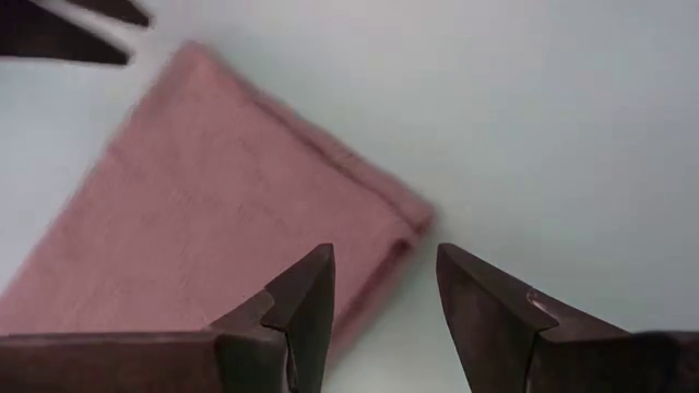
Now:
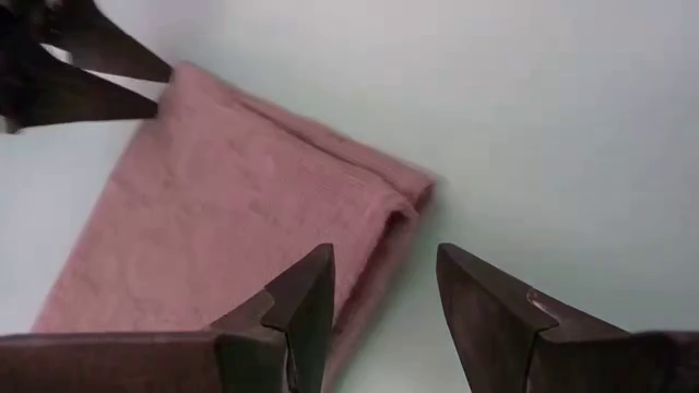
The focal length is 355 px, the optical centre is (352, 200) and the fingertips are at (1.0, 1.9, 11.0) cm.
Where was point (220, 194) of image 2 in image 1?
[220, 190]
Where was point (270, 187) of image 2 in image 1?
[277, 189]
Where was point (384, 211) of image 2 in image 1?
[387, 230]
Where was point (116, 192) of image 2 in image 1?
[111, 166]
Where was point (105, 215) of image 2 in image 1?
[97, 188]
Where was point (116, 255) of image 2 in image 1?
[105, 233]
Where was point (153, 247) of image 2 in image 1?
[145, 230]
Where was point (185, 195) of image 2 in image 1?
[186, 183]
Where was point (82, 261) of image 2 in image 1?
[65, 234]
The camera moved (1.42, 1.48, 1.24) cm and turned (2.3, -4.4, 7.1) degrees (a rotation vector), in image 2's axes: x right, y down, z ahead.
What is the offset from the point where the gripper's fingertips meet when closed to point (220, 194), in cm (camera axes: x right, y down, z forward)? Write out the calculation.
In image 1: (220, 190)
Lens distortion: small
Without the rotation = (220, 190) rotated by (-2.3, 4.4, -7.1) degrees = (251, 219)
Shift in x = 251 − 220 = 31 px
Pixels from centre = 251 − 352 = -101 px
Depth = (focal length × move right − pixels from centre × move ahead) / shift = (355 × 1.42 − (-101) × 1.24) / 31 = (504.1 − (-125.24)) / 31 = 629.34 / 31 = 20.3 cm
Right of the camera = (x − centre x) × depth / focal length = (220 − 352) × 20.3 / 355 = -7.5 cm
Down from the camera = (y − centre y) × depth / focal length = (194 − 200) × 20.3 / 355 = -0.3 cm
Offset = (right, down, depth) − fingertips = (-7.5, -0.3, 20.3) − (1.0, 1.9, 11.0) = (-8.5, -2.2, 9.3) cm
Is that point where the fingertips would close? no
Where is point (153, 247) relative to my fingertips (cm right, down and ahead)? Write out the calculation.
In image 1: (145, 230)
Lens distortion: small
Without the rotation = (145, 230) rotated by (-2.3, 4.4, -7.1) degrees = (185, 266)
Shift in x = 185 − 153 = 32 px
Pixels from centre = 185 − 352 = -167 px
Depth = (focal length × move right − pixels from centre × move ahead) / shift = (355 × 1.42 − (-167) × 1.24) / 32 = (504.1 − (-207.08)) / 32 = 711.18 / 32 = 22.2 cm
Right of the camera ≈ -12.6 cm
Down from the camera ≈ 3.0 cm
Offset = (right, down, depth) − fingertips = (-12.6, 3.0, 22.2) − (1.0, 1.9, 11.0) = (-13.6, 1.1, 11.2) cm
Is that point where the fingertips would close? no
